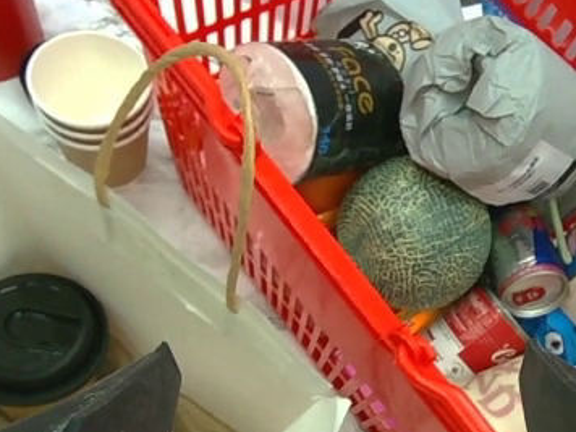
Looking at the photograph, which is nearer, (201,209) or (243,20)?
(243,20)

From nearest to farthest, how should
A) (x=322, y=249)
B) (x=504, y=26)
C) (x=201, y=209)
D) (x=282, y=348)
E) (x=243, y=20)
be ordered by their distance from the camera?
(x=282, y=348) < (x=322, y=249) < (x=504, y=26) < (x=243, y=20) < (x=201, y=209)

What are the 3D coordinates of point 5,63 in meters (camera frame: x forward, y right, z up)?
(0.629, -0.254, 0.136)

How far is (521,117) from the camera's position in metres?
0.381

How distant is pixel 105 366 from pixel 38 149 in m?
0.200

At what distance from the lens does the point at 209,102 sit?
1.188ft

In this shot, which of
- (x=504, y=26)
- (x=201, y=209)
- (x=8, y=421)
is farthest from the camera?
(x=201, y=209)

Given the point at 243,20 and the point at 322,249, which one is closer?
the point at 322,249

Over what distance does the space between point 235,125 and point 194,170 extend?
179 millimetres

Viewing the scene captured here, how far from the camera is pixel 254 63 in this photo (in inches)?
17.25

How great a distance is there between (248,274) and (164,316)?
197 mm

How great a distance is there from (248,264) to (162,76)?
16.9 cm

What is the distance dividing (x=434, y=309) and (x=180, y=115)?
251mm

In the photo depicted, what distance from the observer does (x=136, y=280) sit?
35.7cm

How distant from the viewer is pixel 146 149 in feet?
1.912

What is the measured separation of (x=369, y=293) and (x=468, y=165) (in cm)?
13.3

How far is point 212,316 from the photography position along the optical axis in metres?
0.321

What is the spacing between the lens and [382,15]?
1.616 ft

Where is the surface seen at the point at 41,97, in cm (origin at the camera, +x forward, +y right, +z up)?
(49.9, -17.8, 8.4)

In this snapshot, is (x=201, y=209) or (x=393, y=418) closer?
(x=393, y=418)

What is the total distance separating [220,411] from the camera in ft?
1.477

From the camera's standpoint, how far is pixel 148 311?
382 millimetres

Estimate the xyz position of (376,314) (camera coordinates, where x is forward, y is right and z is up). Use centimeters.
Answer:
(32.3, 4.6, -5.1)
